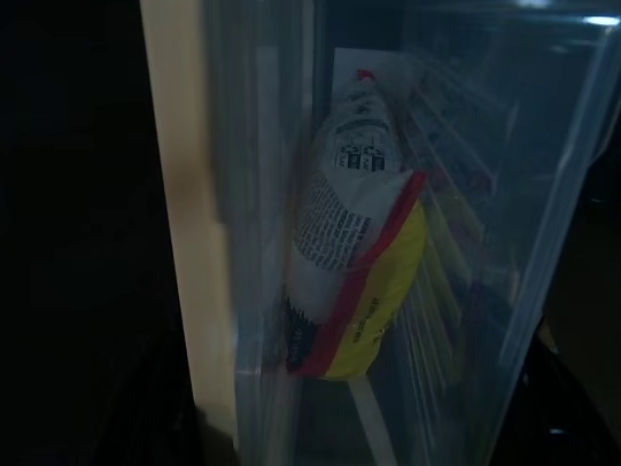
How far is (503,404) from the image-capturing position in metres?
0.075

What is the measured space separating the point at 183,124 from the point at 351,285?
7.1cm

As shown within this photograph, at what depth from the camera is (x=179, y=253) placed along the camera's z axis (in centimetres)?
6.2

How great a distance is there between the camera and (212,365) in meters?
0.069

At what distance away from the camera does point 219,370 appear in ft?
0.226

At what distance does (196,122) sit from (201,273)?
20mm

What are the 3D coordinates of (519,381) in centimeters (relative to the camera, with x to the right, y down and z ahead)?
(3.3, 2.4, 7.3)

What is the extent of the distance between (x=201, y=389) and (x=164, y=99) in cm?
4.2

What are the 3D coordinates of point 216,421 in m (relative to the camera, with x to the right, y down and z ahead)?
(-0.015, 0.030, 0.073)

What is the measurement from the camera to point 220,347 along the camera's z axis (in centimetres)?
6.7

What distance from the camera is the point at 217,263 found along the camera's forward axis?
63 mm

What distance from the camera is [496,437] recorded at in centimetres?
7.6

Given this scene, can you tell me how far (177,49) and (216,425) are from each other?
5.5 cm

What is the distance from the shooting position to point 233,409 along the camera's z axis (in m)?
0.071

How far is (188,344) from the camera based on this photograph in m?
0.068

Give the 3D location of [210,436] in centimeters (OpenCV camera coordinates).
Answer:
(-1.6, 3.2, 7.4)
